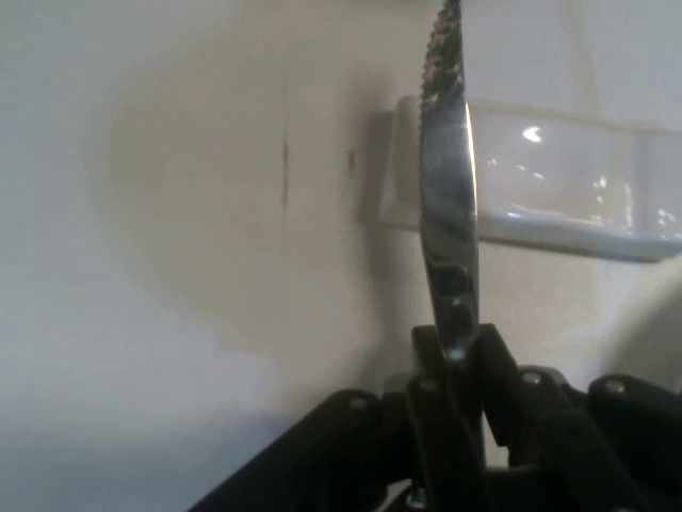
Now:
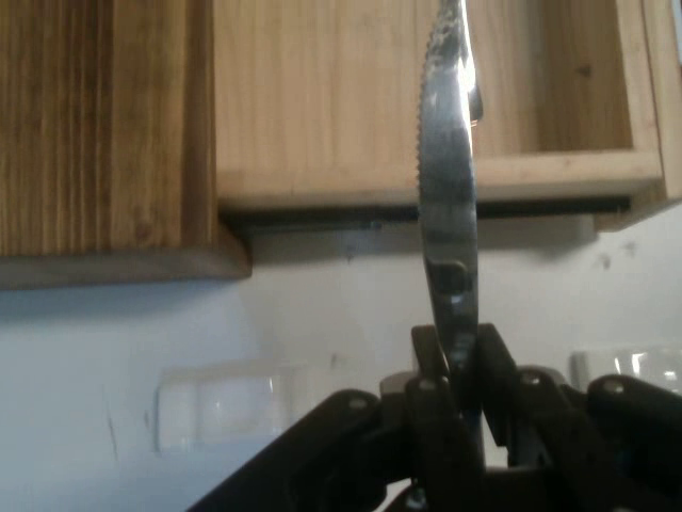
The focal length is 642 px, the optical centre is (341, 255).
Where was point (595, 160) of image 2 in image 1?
out of view
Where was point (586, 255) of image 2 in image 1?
out of view
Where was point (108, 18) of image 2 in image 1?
out of view
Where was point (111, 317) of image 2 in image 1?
out of view
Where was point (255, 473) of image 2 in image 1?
on the gripper
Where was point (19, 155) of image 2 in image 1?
out of view
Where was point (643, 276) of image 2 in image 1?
out of view
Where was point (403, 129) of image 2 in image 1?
out of view
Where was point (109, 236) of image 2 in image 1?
out of view
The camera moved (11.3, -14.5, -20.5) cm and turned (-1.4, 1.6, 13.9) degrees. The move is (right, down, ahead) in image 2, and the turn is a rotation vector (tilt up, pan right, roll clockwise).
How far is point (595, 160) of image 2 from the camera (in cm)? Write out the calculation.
Match in image 1: out of view, so can't triangulate
Estimated depth ≈ 36.3 cm
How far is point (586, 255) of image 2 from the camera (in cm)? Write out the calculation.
Match in image 1: out of view, so can't triangulate
Estimated depth ≈ 44.5 cm
